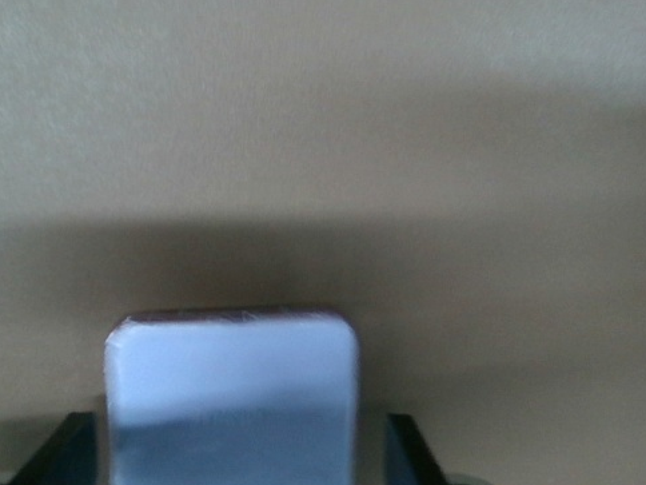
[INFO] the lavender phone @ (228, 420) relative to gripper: Left 0 inches, up 1 inch, back 1 inch
